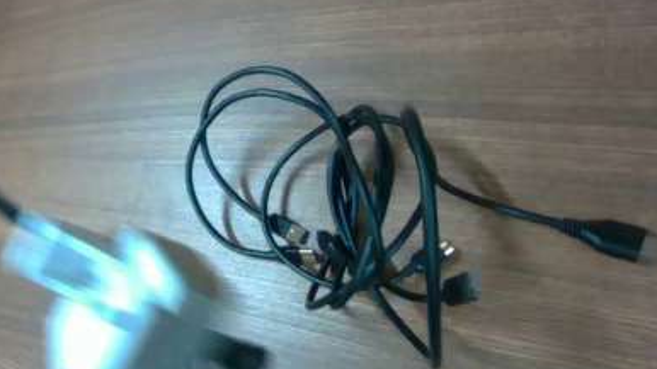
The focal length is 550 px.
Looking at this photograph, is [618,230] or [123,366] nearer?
[123,366]

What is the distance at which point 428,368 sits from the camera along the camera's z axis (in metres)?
0.366

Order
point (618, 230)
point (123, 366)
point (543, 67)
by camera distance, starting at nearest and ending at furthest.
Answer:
point (123, 366)
point (618, 230)
point (543, 67)

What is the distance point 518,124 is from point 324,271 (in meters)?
0.167

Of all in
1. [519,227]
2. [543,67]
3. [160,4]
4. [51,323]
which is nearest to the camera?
[519,227]

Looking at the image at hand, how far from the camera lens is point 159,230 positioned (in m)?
0.484

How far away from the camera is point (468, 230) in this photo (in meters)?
0.382

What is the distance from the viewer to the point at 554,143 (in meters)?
0.377

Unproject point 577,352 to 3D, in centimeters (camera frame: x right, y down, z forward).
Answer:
(14.4, 9.9, 33.8)

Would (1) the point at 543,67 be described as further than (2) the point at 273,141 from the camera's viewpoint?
No

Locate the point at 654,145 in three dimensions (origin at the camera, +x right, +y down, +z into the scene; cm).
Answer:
(19.2, -2.3, 35.5)

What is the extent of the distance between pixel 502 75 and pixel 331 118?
4.95 inches

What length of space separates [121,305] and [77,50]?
0.521 m

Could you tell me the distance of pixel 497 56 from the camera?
408mm

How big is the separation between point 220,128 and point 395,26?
0.171 metres

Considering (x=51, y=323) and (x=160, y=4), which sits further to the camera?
(x=160, y=4)

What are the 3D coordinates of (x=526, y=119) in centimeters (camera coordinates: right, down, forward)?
(13.0, -4.3, 38.8)

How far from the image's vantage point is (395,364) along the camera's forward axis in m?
0.374

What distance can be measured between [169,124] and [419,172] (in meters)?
0.248

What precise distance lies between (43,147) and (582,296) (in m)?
0.531

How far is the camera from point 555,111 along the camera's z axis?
0.382 m

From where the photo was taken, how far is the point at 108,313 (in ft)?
0.559

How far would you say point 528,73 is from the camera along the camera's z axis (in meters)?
0.396
